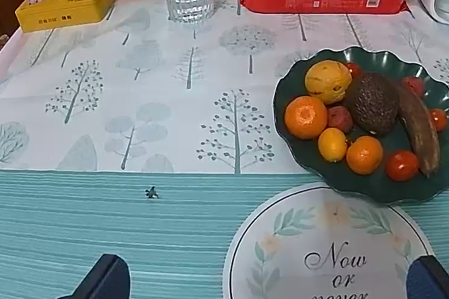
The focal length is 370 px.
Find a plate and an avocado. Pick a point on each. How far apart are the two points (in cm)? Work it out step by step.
Plate: at (378, 187), depth: about 36.8 cm
Avocado: at (371, 100), depth: about 38.2 cm
Difference across the image: about 9.2 cm
Depth difference = 38.2 - 36.8 = 1.4 cm
Straight-line distance = sqrt(difference across the image^2 + depth difference^2) = sqrt(9.2^2 + 1.4^2) = 9.3 cm
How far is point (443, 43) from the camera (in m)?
0.553
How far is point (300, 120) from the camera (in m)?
0.385
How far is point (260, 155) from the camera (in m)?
0.405
